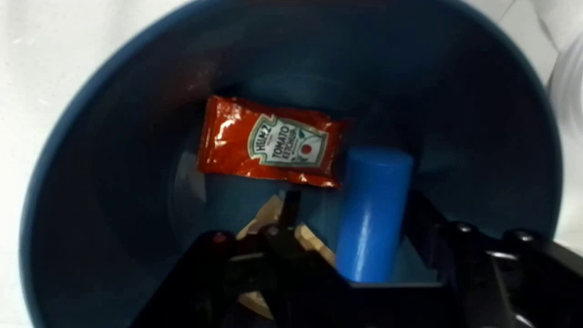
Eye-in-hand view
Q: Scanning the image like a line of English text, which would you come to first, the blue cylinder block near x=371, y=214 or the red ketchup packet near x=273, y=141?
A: The red ketchup packet
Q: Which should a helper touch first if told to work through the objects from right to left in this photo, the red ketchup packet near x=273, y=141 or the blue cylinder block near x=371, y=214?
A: The blue cylinder block
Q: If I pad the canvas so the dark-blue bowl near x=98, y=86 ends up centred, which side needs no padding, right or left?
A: Right
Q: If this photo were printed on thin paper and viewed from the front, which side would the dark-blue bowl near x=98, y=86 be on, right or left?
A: Left
